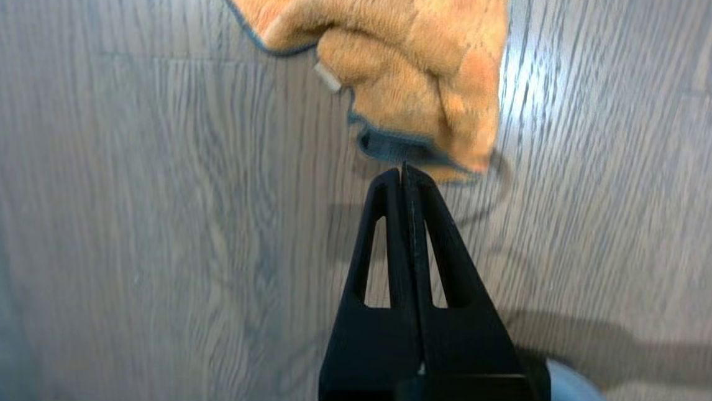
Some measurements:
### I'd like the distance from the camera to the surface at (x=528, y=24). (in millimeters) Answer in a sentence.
In this image, the depth of the surface at (x=528, y=24) is roughly 237 millimeters.

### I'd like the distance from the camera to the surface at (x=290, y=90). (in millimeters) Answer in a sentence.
In this image, the depth of the surface at (x=290, y=90) is roughly 270 millimeters.

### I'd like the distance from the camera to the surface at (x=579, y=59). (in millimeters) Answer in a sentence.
In this image, the depth of the surface at (x=579, y=59) is roughly 238 millimeters.

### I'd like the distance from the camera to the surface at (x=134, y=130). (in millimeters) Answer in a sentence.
In this image, the depth of the surface at (x=134, y=130) is roughly 299 millimeters.

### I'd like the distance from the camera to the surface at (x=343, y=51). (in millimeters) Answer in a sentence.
In this image, the depth of the surface at (x=343, y=51) is roughly 226 millimeters.

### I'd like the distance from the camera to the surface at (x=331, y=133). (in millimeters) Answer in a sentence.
In this image, the depth of the surface at (x=331, y=133) is roughly 275 millimeters.

